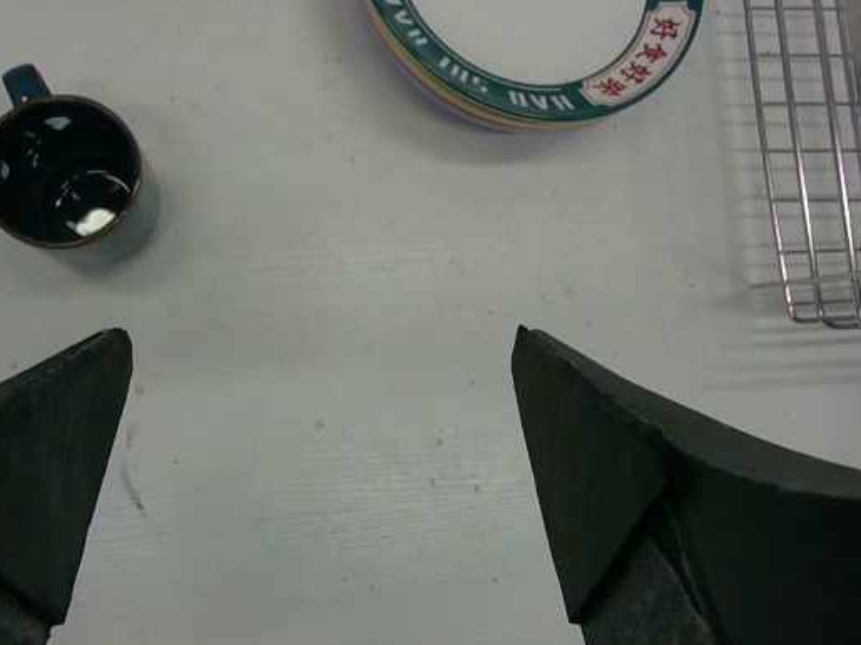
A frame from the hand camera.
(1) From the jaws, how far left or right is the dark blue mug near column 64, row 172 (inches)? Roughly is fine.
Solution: left 5 inches
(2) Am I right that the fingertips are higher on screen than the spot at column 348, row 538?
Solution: yes
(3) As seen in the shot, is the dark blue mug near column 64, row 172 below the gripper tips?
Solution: no
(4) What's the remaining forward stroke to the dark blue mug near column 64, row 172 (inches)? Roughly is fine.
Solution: 7 inches
